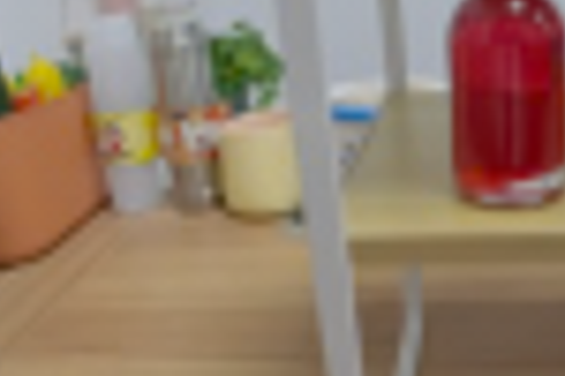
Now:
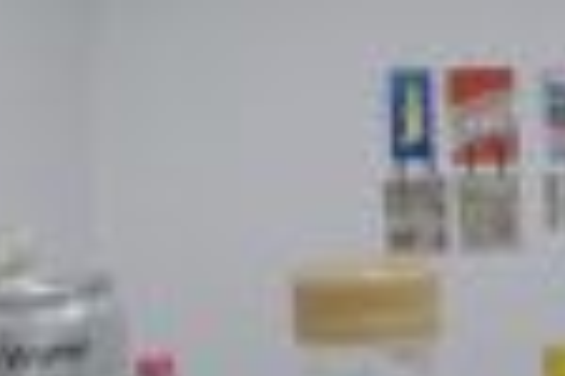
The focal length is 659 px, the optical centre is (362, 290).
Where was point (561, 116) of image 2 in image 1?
out of view
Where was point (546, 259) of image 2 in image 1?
out of view
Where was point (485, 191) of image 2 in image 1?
out of view
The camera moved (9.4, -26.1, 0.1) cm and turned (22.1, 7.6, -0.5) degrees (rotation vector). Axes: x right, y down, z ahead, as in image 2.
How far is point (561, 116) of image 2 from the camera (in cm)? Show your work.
Same point in image 1: out of view, so can't triangulate
Depth by eye ~ 193.5 cm
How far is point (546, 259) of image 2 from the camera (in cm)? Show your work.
Same point in image 1: out of view, so can't triangulate
Depth by eye ~ 198.8 cm
